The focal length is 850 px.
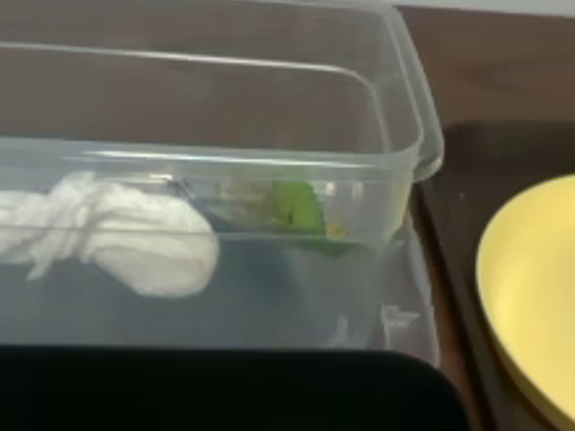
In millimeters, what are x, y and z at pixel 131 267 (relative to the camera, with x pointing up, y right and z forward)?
(-16, -49, 277)

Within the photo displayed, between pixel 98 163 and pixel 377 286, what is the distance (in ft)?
0.361

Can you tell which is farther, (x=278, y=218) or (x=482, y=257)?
(x=482, y=257)

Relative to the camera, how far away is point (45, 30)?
0.358m

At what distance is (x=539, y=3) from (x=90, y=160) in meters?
0.455

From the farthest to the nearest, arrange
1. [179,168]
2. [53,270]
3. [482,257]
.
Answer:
[482,257] → [53,270] → [179,168]

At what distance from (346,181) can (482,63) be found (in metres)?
0.316

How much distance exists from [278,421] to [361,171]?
0.088 metres

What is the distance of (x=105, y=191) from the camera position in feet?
0.846

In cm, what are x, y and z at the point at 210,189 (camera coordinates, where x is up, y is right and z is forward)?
(0.8, -2.3, 25.8)

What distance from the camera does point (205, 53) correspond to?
1.197 feet

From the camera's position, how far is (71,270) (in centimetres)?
27.6

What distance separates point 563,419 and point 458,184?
150mm

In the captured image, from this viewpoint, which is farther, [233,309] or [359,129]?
[359,129]

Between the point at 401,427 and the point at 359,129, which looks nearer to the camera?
the point at 401,427

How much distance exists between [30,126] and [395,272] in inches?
6.86

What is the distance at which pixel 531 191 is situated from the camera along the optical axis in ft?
1.258

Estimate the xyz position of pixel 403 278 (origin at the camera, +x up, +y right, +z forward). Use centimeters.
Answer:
(-2.6, 4.9, 35.7)

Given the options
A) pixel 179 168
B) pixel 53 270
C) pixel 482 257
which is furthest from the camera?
pixel 482 257

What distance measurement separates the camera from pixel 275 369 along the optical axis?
0.271 metres

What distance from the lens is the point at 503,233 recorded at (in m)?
0.367

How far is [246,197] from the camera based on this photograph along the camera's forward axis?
0.260m

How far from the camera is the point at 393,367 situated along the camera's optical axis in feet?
0.890
